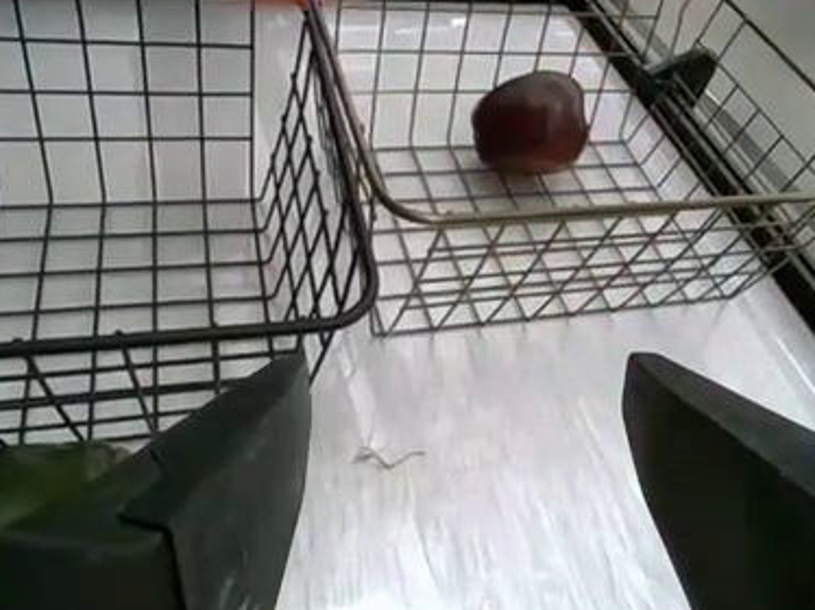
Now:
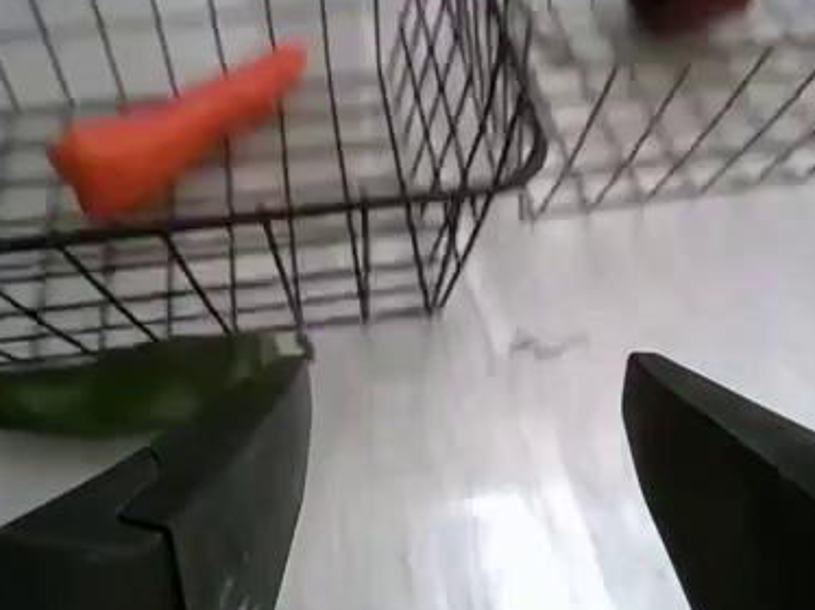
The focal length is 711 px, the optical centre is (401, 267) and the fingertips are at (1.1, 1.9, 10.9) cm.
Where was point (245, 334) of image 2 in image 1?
[98, 444]
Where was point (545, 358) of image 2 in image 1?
[386, 469]
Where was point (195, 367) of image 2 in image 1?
[43, 473]
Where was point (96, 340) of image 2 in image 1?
out of view
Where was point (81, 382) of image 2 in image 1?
out of view
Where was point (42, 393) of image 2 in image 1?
out of view
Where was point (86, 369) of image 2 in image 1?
out of view
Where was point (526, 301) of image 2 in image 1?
[370, 414]
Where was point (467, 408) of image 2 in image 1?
[311, 518]
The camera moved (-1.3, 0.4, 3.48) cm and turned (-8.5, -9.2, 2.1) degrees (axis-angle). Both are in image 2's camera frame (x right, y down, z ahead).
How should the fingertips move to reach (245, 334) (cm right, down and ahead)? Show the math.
In image 1: (98, 444)
Lens distortion: small, but the parallax is too slight for a reliable depth
Depth ~ 28.2 cm
Right of the camera = (x - centre x) * depth / focal length = (245 - 401) * 28.2 / 711 = -6.2 cm
Down from the camera = (y - centre y) * depth / focal length = (334 - 267) * 28.2 / 711 = 2.7 cm
Offset = (right, down, depth) - fingertips = (-6.2, 2.7, 28.2) - (1.1, 1.9, 10.9) = (-7.3, 0.8, 17.3) cm
If I closed now, would that point be between the fingertips? no
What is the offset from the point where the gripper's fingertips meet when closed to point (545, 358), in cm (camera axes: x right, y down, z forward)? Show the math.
In image 1: (386, 469)
Lens distortion: small
Without the rotation = (386, 469) rotated by (8.5, 9.2, -2.1) degrees = (505, 358)
Shift in x = 505 - 545 = -40 px
Pixels from centre = 505 - 401 = 104 px
Depth = (focal length * move right - pixels from centre * move ahead) / shift = (711 * (-1.3) - 104 * 3.48) / (-40) = (-924.3 - 361.92) / (-40) = -1286.22 / (-40) = 32.2 cm
Right of the camera = (x - centre x) * depth / focal length = (545 - 401) * 32.2 / 711 = 6.5 cm
Down from the camera = (y - centre y) * depth / focal length = (358 - 267) * 32.2 / 711 = 4.1 cm
Offset = (right, down, depth) - fingertips = (6.5, 4.1, 32.2) - (1.1, 1.9, 10.9) = (5.4, 2.2, 21.3) cm
If I closed now, would that point be between the fingertips? no
